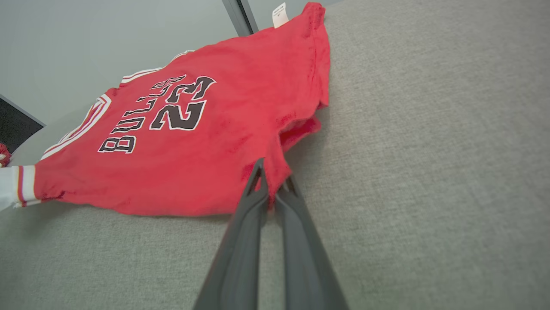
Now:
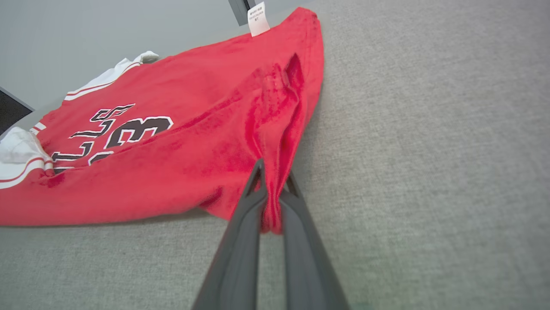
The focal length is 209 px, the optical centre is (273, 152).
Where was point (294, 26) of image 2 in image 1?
[291, 34]
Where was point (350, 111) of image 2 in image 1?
[340, 95]
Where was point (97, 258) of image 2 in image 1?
[133, 225]
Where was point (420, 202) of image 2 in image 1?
[395, 155]
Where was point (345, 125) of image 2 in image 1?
[335, 106]
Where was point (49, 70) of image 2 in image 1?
[62, 87]
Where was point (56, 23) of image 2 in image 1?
[71, 43]
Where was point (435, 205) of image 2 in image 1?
[406, 155]
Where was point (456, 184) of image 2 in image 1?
[423, 139]
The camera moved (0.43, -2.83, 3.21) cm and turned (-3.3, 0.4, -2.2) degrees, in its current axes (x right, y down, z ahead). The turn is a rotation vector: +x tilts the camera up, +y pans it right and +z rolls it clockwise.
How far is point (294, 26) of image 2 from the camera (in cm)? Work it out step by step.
In image 1: (291, 34)
Lens distortion: small
Corrected for the turn = (291, 34) rotated by (3.3, -0.4, 2.2) degrees = (295, 18)
Shift in y = 18 - 26 = -8 px, too small to triangulate
Depth by eye ~ 22.3 cm
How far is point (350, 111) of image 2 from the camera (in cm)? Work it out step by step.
In image 1: (340, 95)
Lens distortion: small
Corrected for the turn = (340, 95) rotated by (3.3, -0.4, 2.2) degrees = (342, 85)
Shift in y = 85 - 111 = -26 px
Pixels from centre = 85 - 152 = -67 px
Depth = (focal length * move down - pixels from centre * move ahead) / shift = (209 * (-2.83) - (-67) * 3.21) / (-26) = (-591.47 - (-215.07)) / (-26) = -376.4 / (-26) = 14.5 cm
